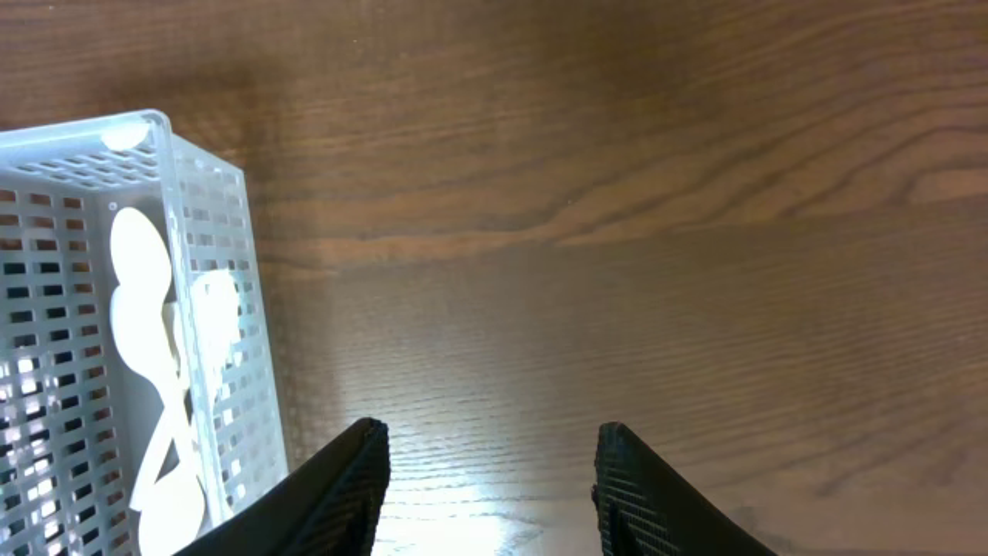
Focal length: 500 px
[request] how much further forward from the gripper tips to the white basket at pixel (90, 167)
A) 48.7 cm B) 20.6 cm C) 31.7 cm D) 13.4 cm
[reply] B) 20.6 cm
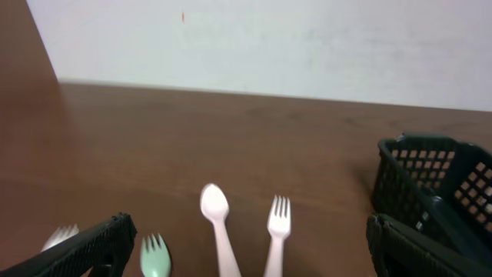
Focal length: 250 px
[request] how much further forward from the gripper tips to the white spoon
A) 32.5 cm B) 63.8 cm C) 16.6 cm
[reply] C) 16.6 cm
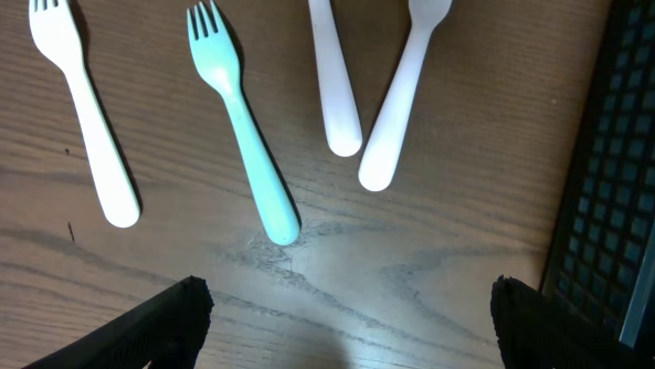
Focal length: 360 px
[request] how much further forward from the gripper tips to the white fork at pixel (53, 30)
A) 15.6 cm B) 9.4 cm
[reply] A) 15.6 cm
